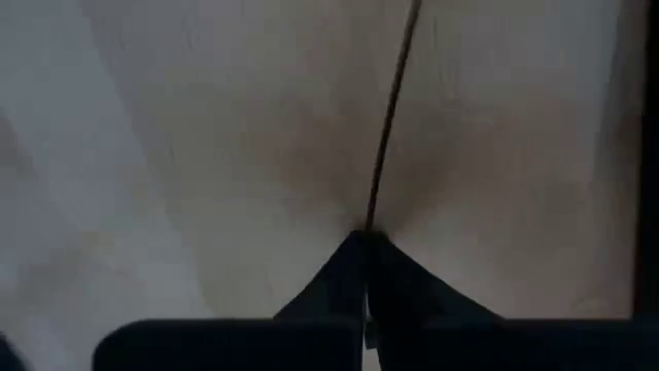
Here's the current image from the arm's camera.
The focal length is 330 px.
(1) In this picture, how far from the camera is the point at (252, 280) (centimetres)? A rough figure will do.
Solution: ~12 centimetres.
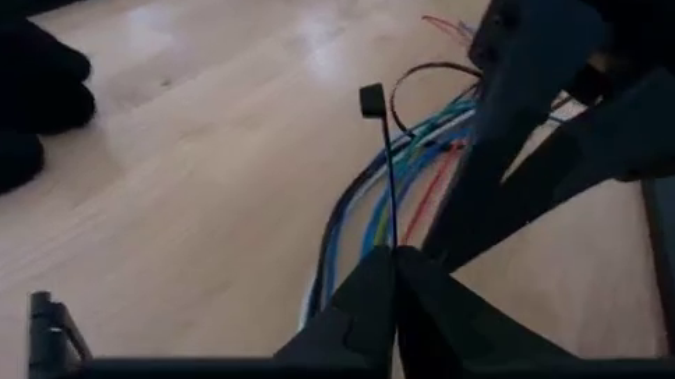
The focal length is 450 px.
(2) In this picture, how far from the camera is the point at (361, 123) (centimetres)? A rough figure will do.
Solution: ~28 centimetres.
